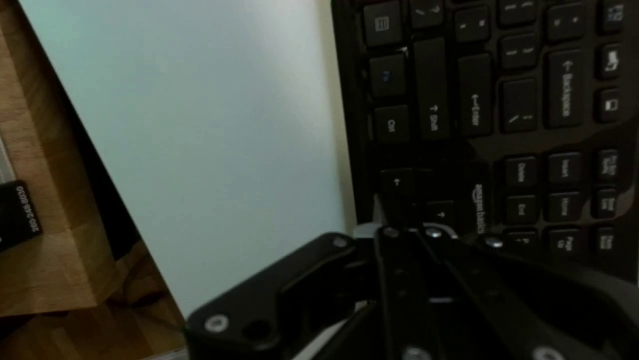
Which one is more in the foreground, pixel (193, 285) or pixel (487, 158)? Reply in plain English. -> Looking at pixel (193, 285) and pixel (487, 158), the camera sits closer to pixel (487, 158).
What's the range from the camera to pixel (226, 143)? (Unit: inches) Reply in plain English. -> In camera coordinates, pixel (226, 143) has a depth of 8.4 in.
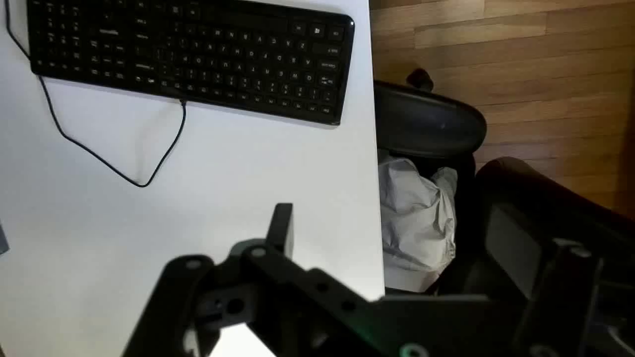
Which one is more in the foreground, pixel (158, 258) or pixel (188, 70)? Reply in plain English. -> Looking at pixel (158, 258) and pixel (188, 70), the camera sits closer to pixel (188, 70).
What's the range from the camera to pixel (614, 75)? (Unit: inches) Reply in plain English. -> In camera coordinates, pixel (614, 75) has a depth of 42.4 in.
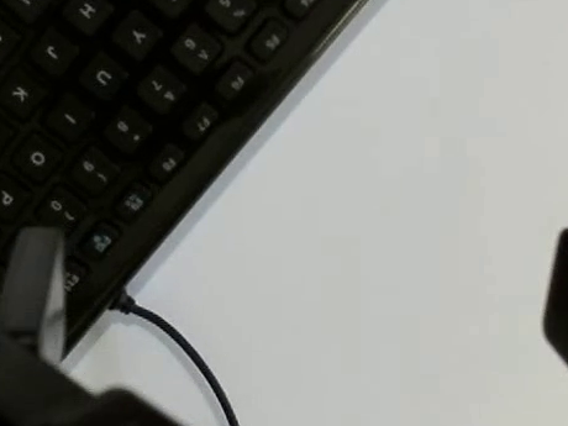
Which one is more in the foreground, pixel (534, 175) or pixel (72, 231)? Reply in plain English. -> Looking at pixel (534, 175) and pixel (72, 231), the camera sits closer to pixel (72, 231).
What's the range from the camera to pixel (371, 110)? (Unit: inches) Reply in plain English. -> In camera coordinates, pixel (371, 110) has a depth of 13.7 in.
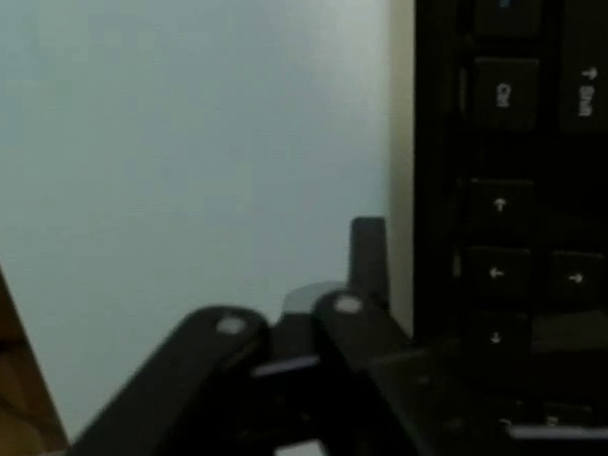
Which one is more in the foreground, pixel (172, 85) or pixel (63, 421)? Reply in plain English. -> Looking at pixel (172, 85) and pixel (63, 421), the camera sits closer to pixel (172, 85).
What's the range from the camera to pixel (16, 451)? (Unit: inches) Reply in plain English. -> In camera coordinates, pixel (16, 451) has a depth of 50.2 in.
